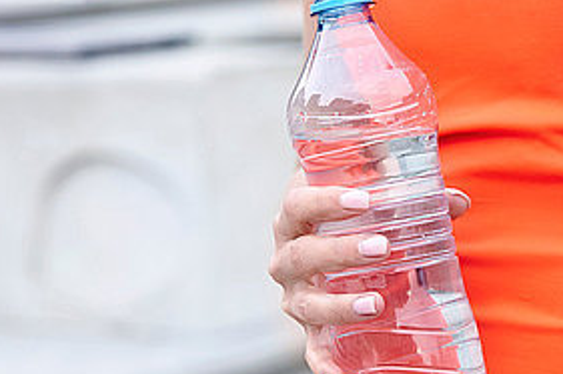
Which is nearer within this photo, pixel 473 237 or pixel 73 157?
pixel 473 237

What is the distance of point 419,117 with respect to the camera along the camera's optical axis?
1192 mm

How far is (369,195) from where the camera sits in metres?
1.16

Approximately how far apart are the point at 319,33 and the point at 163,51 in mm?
4885

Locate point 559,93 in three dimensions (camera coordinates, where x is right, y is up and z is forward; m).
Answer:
(0.23, 0.08, 1.15)

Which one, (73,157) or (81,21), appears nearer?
(73,157)

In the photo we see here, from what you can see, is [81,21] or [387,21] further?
[81,21]

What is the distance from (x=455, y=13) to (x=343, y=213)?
221mm

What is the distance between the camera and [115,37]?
6.18m

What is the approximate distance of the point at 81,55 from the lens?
5.88 metres

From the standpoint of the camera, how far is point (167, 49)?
20.0ft

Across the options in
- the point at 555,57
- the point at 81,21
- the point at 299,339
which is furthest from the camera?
the point at 81,21

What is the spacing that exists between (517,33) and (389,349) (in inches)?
12.9

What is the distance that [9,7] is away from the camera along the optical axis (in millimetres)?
7235

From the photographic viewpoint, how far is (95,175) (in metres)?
5.62

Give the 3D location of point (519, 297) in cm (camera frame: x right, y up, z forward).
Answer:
(20, -9, 117)

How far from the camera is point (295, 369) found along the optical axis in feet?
17.8

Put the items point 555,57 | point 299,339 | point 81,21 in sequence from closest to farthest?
point 555,57
point 299,339
point 81,21

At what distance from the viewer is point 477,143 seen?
1.19 meters

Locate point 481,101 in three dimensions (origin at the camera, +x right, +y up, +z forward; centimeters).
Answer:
(17, 7, 119)

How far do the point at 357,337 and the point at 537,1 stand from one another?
0.35m

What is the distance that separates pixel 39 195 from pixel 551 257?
4.61m

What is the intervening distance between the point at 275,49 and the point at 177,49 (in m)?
0.45
